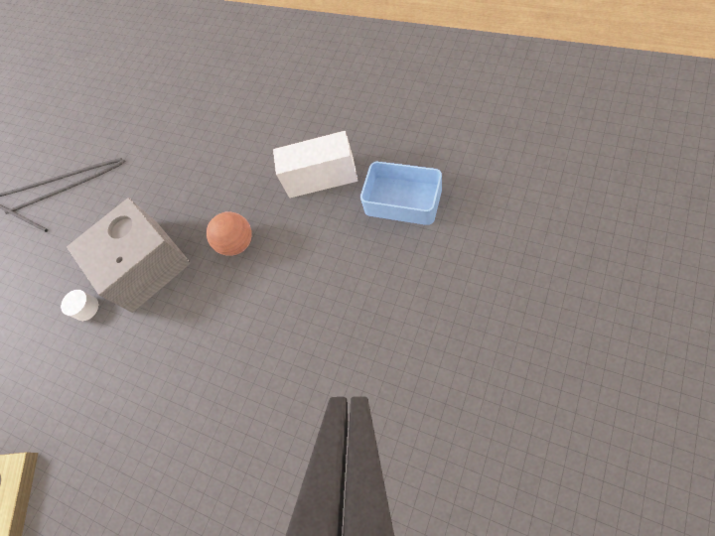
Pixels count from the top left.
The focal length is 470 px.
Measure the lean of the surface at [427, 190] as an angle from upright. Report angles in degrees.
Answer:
90°
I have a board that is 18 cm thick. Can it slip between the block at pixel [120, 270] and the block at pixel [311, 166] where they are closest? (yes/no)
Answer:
no
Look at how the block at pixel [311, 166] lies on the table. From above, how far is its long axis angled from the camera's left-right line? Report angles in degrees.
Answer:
10°
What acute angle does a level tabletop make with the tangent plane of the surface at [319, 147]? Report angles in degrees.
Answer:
0°
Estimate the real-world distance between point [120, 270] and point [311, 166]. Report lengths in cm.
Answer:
19 cm
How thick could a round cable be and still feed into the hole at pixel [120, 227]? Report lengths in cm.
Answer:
2 cm
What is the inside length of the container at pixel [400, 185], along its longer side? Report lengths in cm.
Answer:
6 cm
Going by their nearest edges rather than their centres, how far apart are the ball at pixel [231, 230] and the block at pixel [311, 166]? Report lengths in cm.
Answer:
5 cm
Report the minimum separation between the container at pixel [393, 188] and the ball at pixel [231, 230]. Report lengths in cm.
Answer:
10 cm
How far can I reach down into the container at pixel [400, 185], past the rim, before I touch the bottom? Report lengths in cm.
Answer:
2 cm
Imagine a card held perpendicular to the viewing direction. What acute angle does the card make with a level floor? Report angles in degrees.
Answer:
26°
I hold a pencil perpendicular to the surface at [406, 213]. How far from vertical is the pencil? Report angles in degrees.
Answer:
89°
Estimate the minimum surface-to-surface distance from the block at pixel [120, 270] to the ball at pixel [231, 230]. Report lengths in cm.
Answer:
3 cm
